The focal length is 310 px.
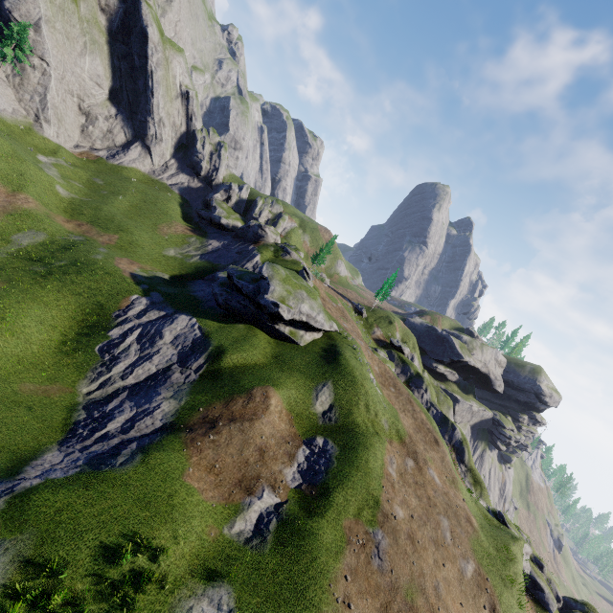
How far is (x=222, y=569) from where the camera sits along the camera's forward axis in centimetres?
1523

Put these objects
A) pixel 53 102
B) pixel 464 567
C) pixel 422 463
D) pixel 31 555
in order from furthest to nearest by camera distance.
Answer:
pixel 53 102 > pixel 422 463 > pixel 464 567 > pixel 31 555

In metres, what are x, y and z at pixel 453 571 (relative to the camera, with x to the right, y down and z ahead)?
(10.11, 18.21, 21.08)

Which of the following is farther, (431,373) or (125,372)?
(431,373)

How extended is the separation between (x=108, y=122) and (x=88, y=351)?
57.1 metres

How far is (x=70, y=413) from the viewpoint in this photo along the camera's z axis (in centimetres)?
2272

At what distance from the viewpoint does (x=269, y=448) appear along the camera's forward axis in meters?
23.5

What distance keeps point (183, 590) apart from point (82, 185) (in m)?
60.0

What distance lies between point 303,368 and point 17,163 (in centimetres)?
4735

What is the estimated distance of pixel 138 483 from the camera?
55.1 ft

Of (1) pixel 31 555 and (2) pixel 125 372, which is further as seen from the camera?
(2) pixel 125 372

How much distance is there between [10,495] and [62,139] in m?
64.5

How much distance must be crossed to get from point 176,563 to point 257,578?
13.2 feet

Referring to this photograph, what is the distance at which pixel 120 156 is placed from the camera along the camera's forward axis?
201ft

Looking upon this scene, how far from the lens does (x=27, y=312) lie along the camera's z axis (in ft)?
91.1

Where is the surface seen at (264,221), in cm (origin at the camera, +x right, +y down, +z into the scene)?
(-906, -1843, 6662)

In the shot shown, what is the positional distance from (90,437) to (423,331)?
6459cm

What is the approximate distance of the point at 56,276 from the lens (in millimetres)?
32562

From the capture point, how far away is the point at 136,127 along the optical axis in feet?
209

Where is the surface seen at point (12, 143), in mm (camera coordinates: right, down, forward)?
(-41545, -23111, 43375)

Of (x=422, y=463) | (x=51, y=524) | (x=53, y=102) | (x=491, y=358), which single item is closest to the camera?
(x=51, y=524)

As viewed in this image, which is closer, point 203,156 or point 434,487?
point 434,487

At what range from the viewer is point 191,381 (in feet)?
90.6
